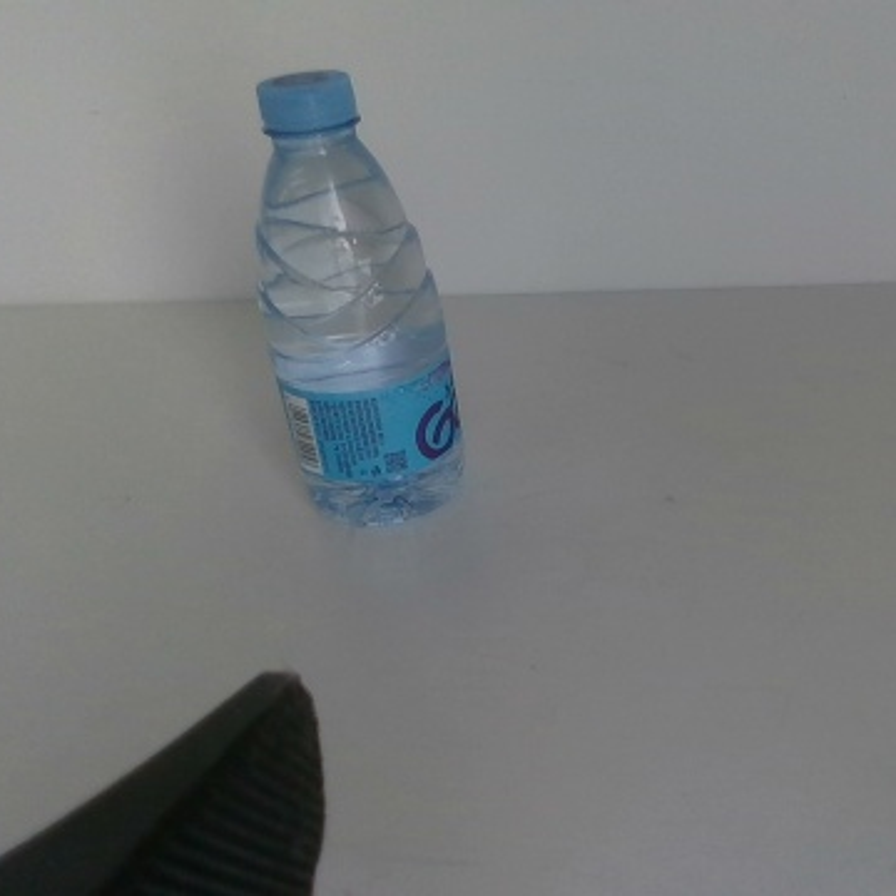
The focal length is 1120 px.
- Printing this photo line by line beginning at the top, would the blue cap @ x=307, y=100 start printing later than the bottle @ x=349, y=307?
- no
- If the next step is backing off from the bottle @ x=349, y=307, which way, left or right in the camera image, should the gripper head?
- right
